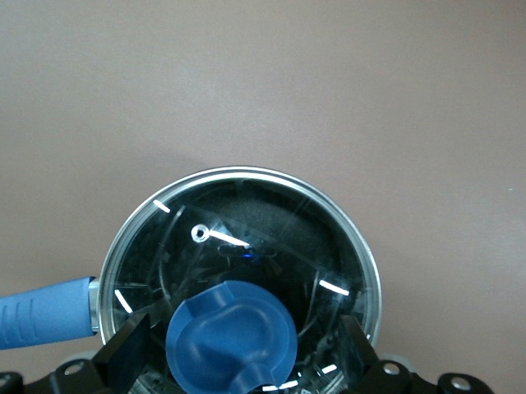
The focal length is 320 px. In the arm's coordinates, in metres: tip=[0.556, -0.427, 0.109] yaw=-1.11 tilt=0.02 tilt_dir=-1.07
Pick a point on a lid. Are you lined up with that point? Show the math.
Lid: at (247, 247)
Going straight down, the gripper lands at: (245, 320)
Error right in the picture ≈ 0.001 m
Error up in the picture ≈ 0.031 m
Picture right, in the arm's axes = (cos(yaw), sin(yaw)) = (cos(-1.11), sin(-1.11)) = (0.445, -0.896)
Picture up, in the arm's axes = (-sin(yaw), cos(yaw)) = (0.896, 0.445)
Move = error right × picture right + error up × picture up = 0.001 × (0.445, -0.896) + 0.031 × (0.896, 0.445) = (0.028, 0.013) m
New position = tip + move = (0.556, -0.427) + (0.028, 0.013) = (0.584, -0.414) m
Length of the move = √(0.028² + 0.013²) = 0.031 m
Lined up (within 0.02 m)? 0.031 ≥ 0.02, so no
